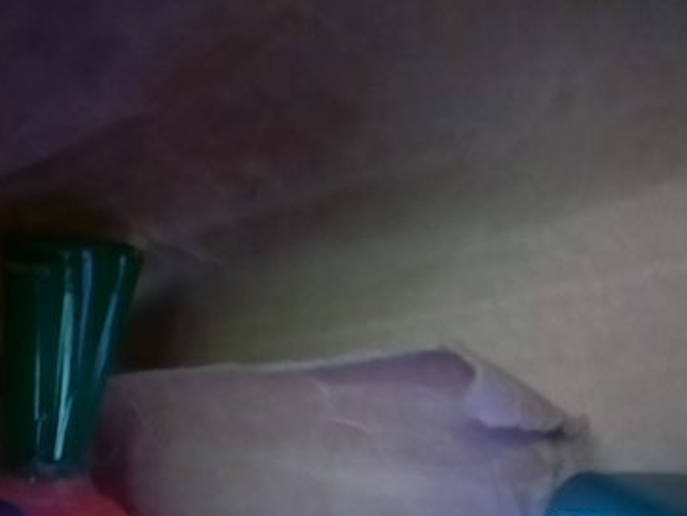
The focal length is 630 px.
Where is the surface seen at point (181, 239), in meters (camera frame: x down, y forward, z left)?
(-0.003, 0.086, 0.022)

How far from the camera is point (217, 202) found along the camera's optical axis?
0.08m

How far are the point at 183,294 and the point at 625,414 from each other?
0.06 meters

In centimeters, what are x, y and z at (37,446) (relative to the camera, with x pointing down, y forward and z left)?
(2.4, 7.3, 3.8)

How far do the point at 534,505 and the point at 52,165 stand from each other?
0.230ft

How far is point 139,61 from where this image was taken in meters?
0.07

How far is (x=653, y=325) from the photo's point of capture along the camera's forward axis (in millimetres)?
80

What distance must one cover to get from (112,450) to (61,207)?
0.120ft

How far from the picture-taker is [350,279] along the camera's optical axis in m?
0.09

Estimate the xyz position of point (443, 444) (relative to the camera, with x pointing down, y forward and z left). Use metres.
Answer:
(0.023, 0.078, -0.013)

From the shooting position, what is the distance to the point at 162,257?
86 mm

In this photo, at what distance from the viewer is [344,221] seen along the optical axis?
88 millimetres

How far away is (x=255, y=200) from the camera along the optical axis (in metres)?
0.09

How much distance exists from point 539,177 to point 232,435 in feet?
0.18

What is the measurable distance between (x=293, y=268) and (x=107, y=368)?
0.03 meters

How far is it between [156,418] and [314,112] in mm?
47

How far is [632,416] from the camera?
0.08 metres

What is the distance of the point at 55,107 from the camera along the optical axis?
0.07 meters
